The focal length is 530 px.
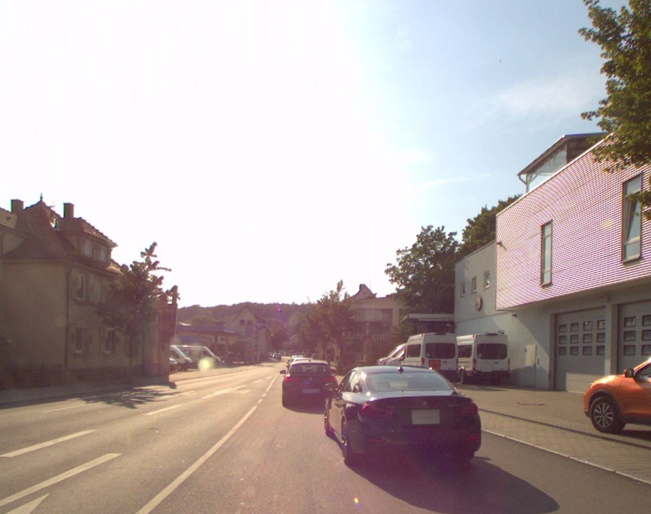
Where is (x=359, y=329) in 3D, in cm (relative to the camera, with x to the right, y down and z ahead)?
(262, 600, 4350)

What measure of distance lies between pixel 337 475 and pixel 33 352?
25.4 m

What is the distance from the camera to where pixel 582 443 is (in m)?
8.59

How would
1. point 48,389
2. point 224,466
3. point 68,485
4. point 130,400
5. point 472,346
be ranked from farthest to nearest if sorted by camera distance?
point 472,346 → point 48,389 → point 130,400 → point 224,466 → point 68,485

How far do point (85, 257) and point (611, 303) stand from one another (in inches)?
1063

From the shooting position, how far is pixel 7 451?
779cm

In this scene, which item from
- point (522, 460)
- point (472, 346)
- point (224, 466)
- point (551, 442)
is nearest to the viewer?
point (224, 466)

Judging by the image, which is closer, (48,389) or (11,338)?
(48,389)

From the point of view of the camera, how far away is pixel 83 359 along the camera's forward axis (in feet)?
92.5

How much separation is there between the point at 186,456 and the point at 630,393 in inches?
309

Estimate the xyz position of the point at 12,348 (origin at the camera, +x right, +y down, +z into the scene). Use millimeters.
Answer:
(-16619, 4731, 26514)

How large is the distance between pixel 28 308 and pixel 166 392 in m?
10.0

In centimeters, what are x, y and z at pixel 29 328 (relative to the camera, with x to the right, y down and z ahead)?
(-1567, 366, 2667)

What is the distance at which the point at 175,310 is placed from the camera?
37060mm

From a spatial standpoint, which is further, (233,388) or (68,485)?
(233,388)

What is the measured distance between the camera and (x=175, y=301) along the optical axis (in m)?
37.1

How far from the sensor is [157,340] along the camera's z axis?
3860cm

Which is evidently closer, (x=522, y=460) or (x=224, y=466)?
(x=224, y=466)

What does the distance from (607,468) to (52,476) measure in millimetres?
7198

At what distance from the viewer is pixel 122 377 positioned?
3242 centimetres

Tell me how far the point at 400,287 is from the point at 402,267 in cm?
171

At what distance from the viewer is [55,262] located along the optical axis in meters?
26.9

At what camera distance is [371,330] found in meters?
43.5
